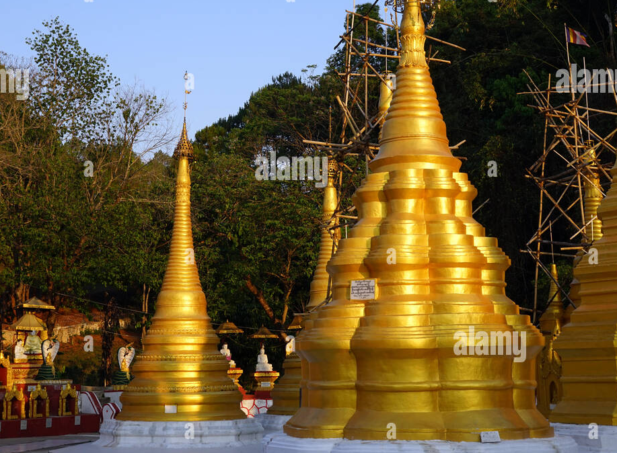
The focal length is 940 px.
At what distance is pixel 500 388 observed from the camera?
1363cm

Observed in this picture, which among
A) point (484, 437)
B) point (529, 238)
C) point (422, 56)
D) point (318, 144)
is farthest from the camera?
point (529, 238)

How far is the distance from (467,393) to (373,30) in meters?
39.5

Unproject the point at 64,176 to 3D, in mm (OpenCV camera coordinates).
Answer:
(-9432, -1940, 36357)

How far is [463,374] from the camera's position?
13479 mm

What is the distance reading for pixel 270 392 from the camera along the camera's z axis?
26747 millimetres

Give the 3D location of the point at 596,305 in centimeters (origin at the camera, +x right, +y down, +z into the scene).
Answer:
(511, 140, 1689)

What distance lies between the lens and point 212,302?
37252mm

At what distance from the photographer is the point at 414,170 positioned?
14.8 metres

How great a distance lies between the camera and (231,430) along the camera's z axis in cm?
2071

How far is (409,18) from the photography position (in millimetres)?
15563

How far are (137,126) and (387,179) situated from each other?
26572 millimetres

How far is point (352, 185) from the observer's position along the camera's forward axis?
40.7 metres

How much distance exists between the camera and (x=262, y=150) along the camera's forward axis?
51.5 m

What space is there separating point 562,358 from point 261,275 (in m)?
24.9

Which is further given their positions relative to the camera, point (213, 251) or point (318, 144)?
point (213, 251)

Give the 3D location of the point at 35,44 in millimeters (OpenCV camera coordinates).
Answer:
(-11481, -7646, 39292)

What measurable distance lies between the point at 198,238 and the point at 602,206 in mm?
25378

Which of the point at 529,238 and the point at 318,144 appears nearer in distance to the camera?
the point at 318,144

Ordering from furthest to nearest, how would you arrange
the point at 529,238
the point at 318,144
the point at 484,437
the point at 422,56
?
the point at 529,238 → the point at 318,144 → the point at 422,56 → the point at 484,437

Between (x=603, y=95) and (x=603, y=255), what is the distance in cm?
2112

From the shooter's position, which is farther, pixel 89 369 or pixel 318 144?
pixel 89 369

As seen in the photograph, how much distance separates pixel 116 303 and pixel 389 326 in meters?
36.3
